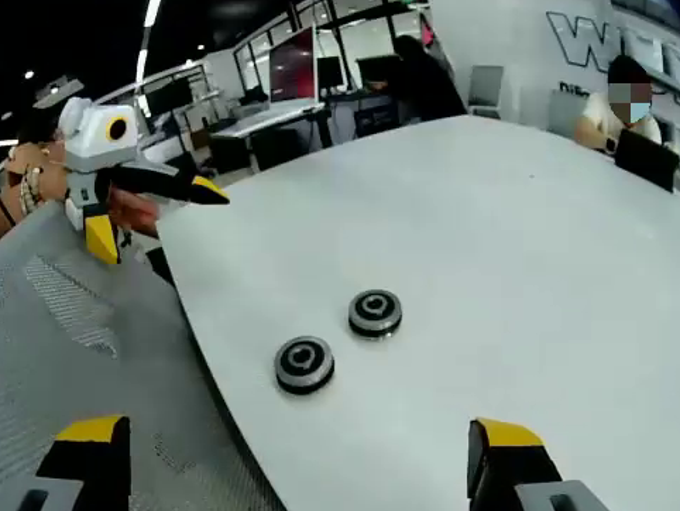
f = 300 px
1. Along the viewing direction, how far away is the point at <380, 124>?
2.124 m
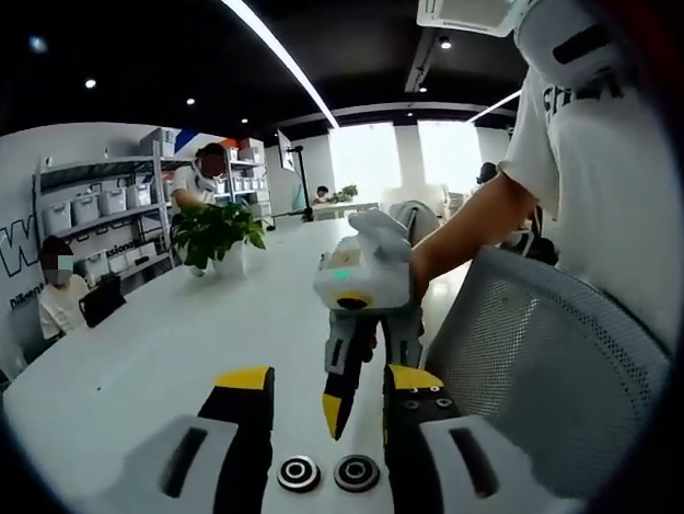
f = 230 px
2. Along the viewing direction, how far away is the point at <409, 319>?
0.190 m
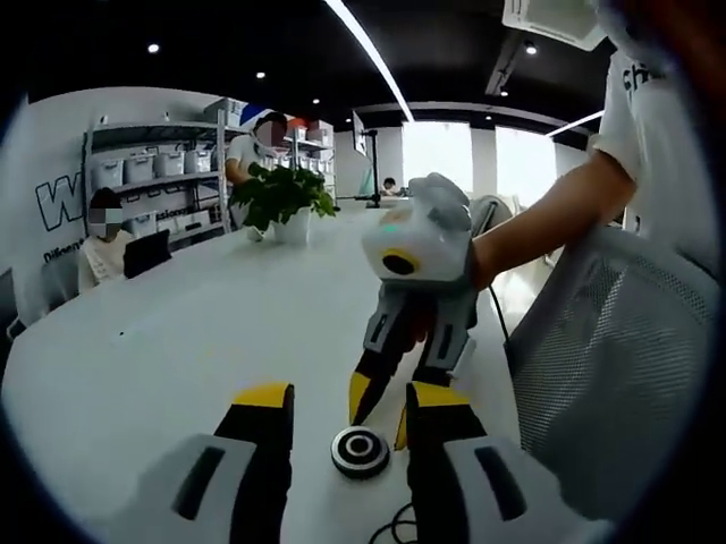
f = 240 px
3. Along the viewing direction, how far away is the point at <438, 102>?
3.834 m
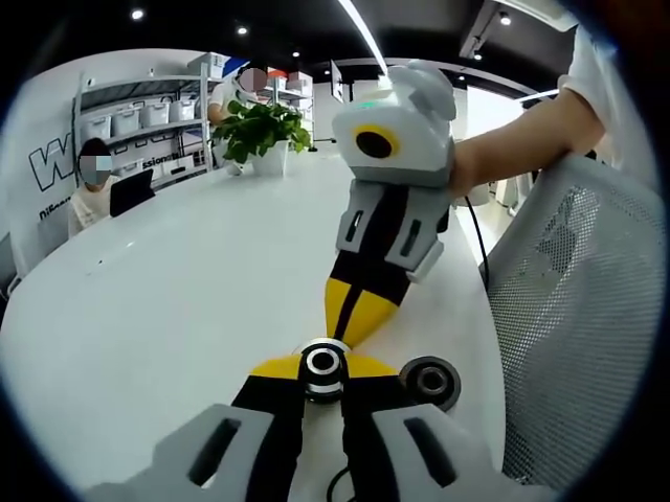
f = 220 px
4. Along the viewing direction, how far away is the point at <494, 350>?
0.133 m
